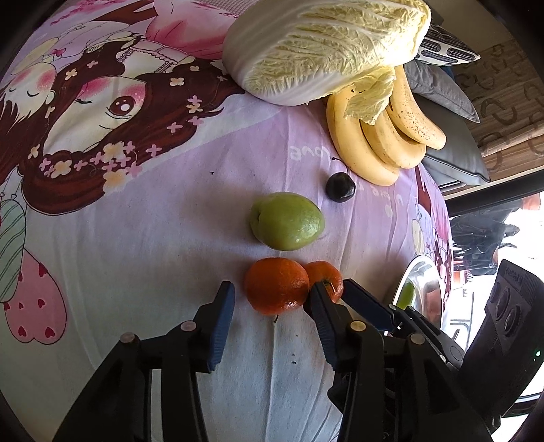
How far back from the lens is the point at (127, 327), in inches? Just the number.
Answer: 3.6
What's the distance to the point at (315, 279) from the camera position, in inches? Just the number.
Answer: 5.6
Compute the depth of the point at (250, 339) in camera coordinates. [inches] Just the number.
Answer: 5.1
